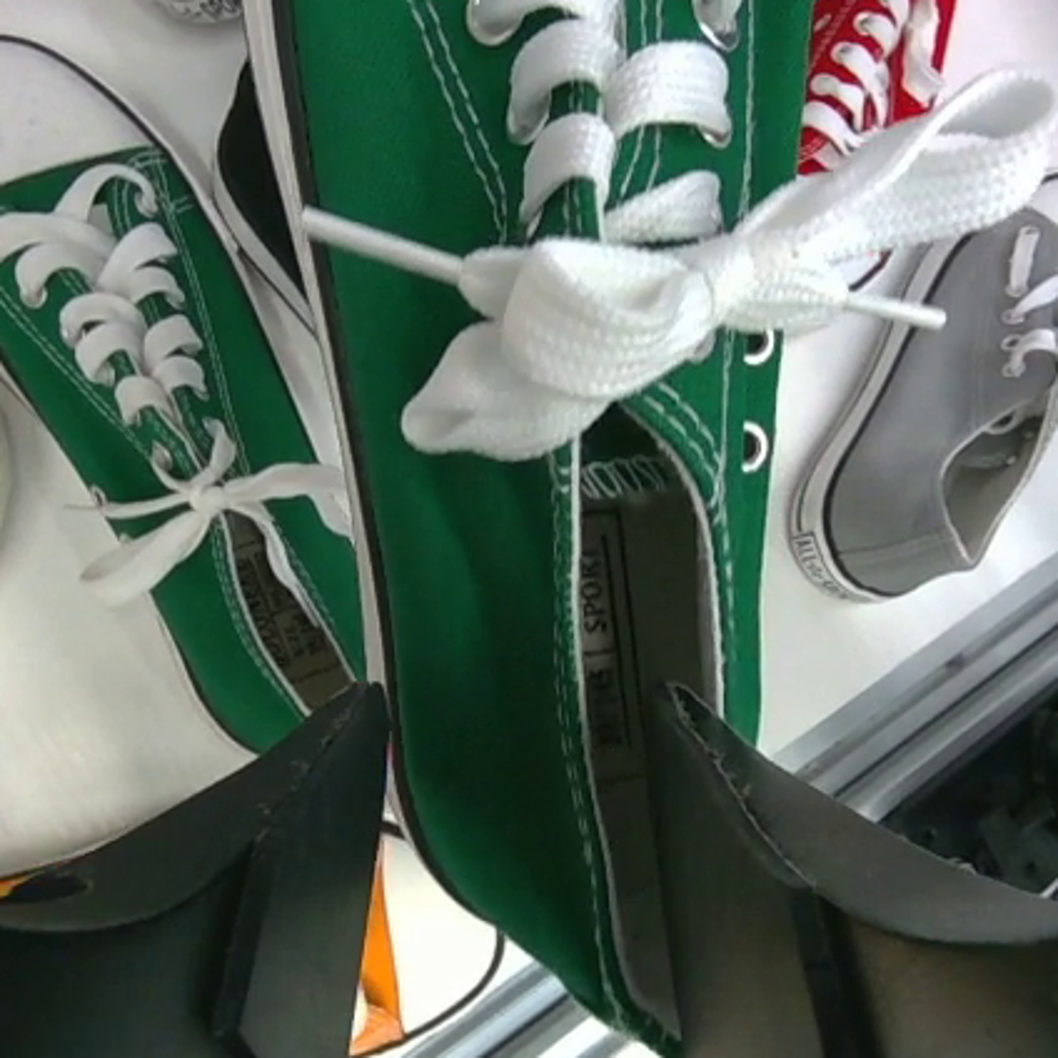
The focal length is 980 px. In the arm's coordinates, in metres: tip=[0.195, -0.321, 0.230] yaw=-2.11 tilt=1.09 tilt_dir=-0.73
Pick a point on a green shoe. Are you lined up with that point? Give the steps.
Green shoe: at (562, 420)
Where the gripper would land if it went straight down: (512, 708)
Error right in the picture: about -0.011 m (measured in the arm's xy plane; from this camera angle, the point appears right of the landing spot)
Error up in the picture: about 0.027 m
Picture right, in the arm's axes = (cos(yaw), sin(yaw)) = (cos(-2.11), sin(-2.11)) = (-0.513, -0.858)
Picture up, in the arm's axes = (-sin(yaw), cos(yaw)) = (0.858, -0.513)
Move = error right * picture right + error up * picture up = -0.011 * (-0.513, -0.858) + 0.027 * (0.858, -0.513) = (0.029, -0.004) m
Target = tip + move = (0.195, -0.321) + (0.029, -0.004) = (0.224, -0.325) m
Length of the move = sqrt(0.029^2 + (-0.004)^2) = 0.029 m
Lined up (within 0.02 m)? 0.029 >= 0.02, so no
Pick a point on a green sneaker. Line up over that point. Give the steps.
Green sneaker: at (91, 270)
Where the gripper would land if it went straight down: (512, 708)
Error right in the picture: about -0.080 m
Error up in the picture: about 0.136 m
Picture right, in the arm's axes = (cos(yaw), sin(yaw)) = (cos(-2.11), sin(-2.11)) = (-0.513, -0.858)
Picture up, in the arm's axes = (-sin(yaw), cos(yaw)) = (0.858, -0.513)
Move = error right * picture right + error up * picture up = -0.080 * (-0.513, -0.858) + 0.136 * (0.858, -0.513) = (0.158, -0.001) m
Target = tip + move = (0.195, -0.321) + (0.158, -0.001) = (0.353, -0.322) m
Length of the move = sqrt(0.158^2 + (-0.001)^2) = 0.158 m
Lined up to begin with (within 0.02 m)? 0.158 >= 0.02, so no
